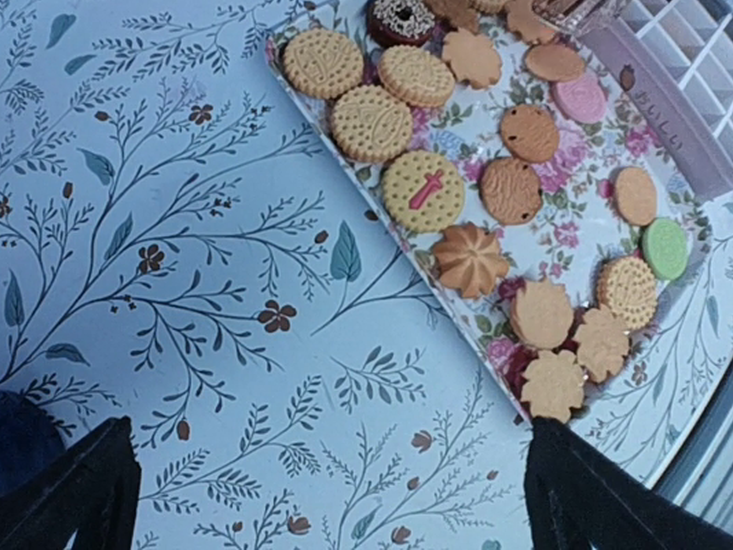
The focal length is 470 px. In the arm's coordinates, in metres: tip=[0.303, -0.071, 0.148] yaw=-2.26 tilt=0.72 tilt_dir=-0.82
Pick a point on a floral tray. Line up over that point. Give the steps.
Floral tray: pixel (593, 175)
Where the gripper would land: (301, 388)
Gap right in the picture ≈ 0.193 m
Gap up in the picture ≈ 0.124 m
Picture right, in the arm's axes = (cos(yaw), sin(yaw)) = (cos(-2.26), sin(-2.26)) = (-0.636, -0.772)
Picture up, in the arm's axes = (-sin(yaw), cos(yaw)) = (0.772, -0.636)
Move = gap right × picture right + gap up × picture up = 0.193 × (-0.636, -0.772) + 0.124 × (0.772, -0.636) = (-0.027, -0.228) m
New position = tip + move = (0.303, -0.071) + (-0.027, -0.228) = (0.276, -0.299) m
Distance to move = √((-0.027)² + (-0.228)²) = 0.230 m
Already lined up (within 0.02 m)? 0.230 ≥ 0.02, so no
